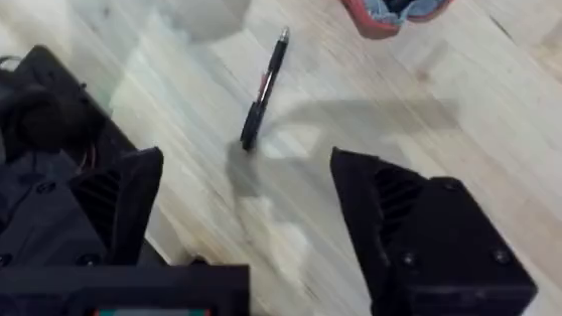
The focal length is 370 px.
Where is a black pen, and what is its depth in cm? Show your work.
Pixel: (264, 88)
Edge pixels: (244, 149), (285, 28)
Size in pixels = √((285 − 244)² + (149 − 28)²) = 128 px
Real size ≈ 14.2 cm
Depth = focal length × real size / size in pixels = 370 × 14.2 / 128 = 41.0 cm
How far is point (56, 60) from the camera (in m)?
0.47
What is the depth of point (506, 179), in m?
0.38
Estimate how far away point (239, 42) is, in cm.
42.0
